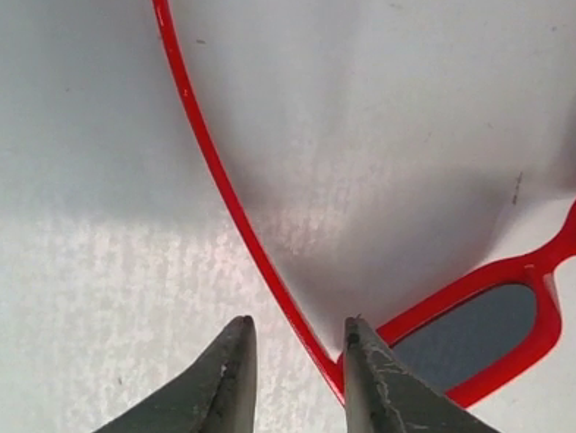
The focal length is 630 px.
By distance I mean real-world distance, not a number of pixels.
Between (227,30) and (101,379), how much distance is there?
0.335 feet

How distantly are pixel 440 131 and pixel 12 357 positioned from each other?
128 millimetres

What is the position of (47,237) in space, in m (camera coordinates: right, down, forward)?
(-0.058, 0.005, 0.153)

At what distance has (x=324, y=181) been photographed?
16.6cm

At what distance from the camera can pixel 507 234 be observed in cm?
19.2

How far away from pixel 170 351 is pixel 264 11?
9.6 centimetres

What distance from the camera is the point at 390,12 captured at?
0.488ft

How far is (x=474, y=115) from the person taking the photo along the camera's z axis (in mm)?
168

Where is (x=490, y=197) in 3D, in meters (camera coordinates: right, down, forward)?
(0.059, -0.005, 0.183)

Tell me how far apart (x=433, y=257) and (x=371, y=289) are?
0.021 m

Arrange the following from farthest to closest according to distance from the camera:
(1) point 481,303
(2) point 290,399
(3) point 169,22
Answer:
(2) point 290,399 → (1) point 481,303 → (3) point 169,22

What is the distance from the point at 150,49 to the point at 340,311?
94 millimetres

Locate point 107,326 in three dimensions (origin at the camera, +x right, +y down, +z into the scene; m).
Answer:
(-0.049, 0.030, 0.170)

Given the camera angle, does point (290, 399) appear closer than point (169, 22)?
No

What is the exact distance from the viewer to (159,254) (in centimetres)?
16.3

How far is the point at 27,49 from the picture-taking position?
13.2 centimetres

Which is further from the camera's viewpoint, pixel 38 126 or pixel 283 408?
pixel 283 408

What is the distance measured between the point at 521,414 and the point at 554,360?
28 mm

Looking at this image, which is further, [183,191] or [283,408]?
[283,408]

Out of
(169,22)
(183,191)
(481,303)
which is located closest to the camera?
(169,22)

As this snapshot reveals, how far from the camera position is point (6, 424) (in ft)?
0.578

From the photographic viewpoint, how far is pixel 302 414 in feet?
0.678

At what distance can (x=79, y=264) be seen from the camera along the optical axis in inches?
6.23
